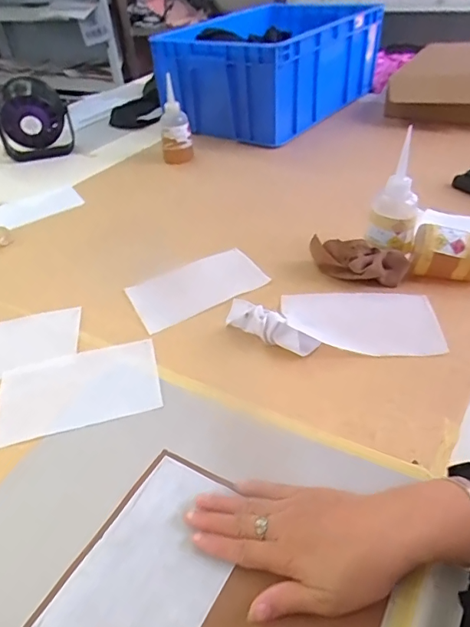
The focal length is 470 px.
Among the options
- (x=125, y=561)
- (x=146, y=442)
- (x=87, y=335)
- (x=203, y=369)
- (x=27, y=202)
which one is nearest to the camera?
(x=125, y=561)

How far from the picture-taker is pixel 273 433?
0.460 metres

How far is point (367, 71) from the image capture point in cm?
121.9

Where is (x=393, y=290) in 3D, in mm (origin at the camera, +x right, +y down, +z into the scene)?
(201, -29, 595)

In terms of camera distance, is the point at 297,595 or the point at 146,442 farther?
the point at 146,442

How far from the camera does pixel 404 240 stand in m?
0.634

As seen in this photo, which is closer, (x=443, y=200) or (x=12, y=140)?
(x=443, y=200)

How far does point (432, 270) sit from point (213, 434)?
34.9cm

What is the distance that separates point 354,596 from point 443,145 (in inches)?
40.37

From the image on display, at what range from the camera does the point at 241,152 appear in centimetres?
96.7

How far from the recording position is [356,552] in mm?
321

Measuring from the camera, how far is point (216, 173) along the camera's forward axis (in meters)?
0.985

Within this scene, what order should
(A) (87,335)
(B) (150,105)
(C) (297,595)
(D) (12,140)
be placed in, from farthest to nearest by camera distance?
(B) (150,105), (D) (12,140), (A) (87,335), (C) (297,595)

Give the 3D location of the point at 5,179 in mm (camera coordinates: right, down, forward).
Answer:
(-476, -277, 961)

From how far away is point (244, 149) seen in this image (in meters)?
0.969

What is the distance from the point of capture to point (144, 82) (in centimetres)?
136.9

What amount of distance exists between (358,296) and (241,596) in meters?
0.368

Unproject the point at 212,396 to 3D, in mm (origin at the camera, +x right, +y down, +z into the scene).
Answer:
(-24, 89, 498)

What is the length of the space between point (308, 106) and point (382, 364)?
74.2 cm

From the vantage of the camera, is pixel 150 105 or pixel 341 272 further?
pixel 150 105

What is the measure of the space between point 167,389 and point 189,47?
0.779 meters

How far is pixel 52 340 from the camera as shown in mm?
582

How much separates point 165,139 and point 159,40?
242 mm
